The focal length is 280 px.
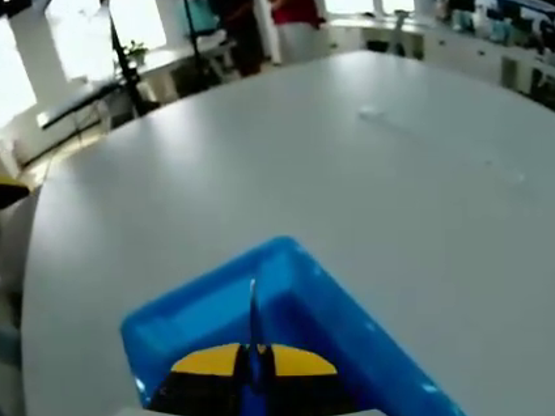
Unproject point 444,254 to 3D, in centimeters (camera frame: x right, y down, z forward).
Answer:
(14.8, 4.0, 21.1)

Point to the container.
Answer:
[355, 346]

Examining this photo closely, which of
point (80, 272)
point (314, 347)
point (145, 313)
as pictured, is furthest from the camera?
point (80, 272)

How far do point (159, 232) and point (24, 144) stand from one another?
4286 millimetres

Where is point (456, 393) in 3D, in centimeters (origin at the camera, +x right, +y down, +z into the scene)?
(12.1, 11.9, 12.3)

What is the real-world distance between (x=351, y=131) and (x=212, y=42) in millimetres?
2005

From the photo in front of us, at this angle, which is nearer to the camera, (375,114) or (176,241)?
(176,241)

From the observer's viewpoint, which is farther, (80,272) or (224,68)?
(224,68)

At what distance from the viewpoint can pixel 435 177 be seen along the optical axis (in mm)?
294

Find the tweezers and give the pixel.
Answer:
(250, 319)

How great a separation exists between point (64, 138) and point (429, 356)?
173.22 inches

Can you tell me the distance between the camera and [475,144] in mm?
342

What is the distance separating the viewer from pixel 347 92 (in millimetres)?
551

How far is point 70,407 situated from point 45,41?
14.013 ft

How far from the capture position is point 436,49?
1.838 m

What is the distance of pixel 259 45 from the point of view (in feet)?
7.210

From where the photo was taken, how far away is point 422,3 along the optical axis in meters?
4.122

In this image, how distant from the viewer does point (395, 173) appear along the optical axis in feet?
1.010

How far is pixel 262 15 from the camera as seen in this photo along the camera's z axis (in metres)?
3.264
